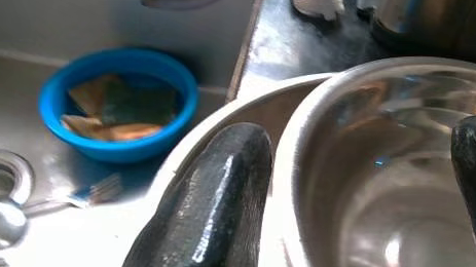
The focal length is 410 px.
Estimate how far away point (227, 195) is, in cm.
6.5
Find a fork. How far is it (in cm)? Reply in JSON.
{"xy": [106, 190], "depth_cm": 40.7}
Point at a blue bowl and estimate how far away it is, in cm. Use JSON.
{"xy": [140, 67], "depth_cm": 48.1}
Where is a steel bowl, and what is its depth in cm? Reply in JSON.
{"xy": [379, 244], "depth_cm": 15.4}
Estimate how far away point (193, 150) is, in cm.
13.8
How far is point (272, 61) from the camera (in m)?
0.236
